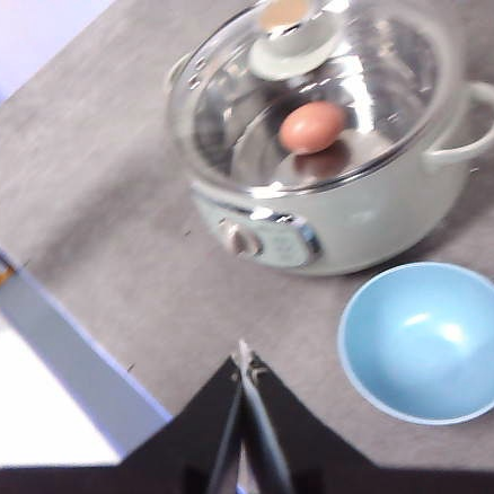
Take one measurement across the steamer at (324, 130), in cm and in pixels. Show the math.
Real size: about 23.4 cm
Edge pixels: (200, 211), (464, 39)
Size in pixels = sqrt((464 - 200)^2 + (211 - 39)^2) = 315 px
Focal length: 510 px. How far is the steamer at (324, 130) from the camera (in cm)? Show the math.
Depth = focal length * real size / size in pixels = 510 * 23.4 / 315 = 37.9 cm
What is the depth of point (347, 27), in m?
0.454
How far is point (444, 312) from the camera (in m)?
0.391
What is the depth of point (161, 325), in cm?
50.1
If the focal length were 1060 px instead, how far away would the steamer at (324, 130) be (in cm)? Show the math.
Depth = focal length * real size / size in pixels = 1060 * 23.4 / 315 = 78.7 cm
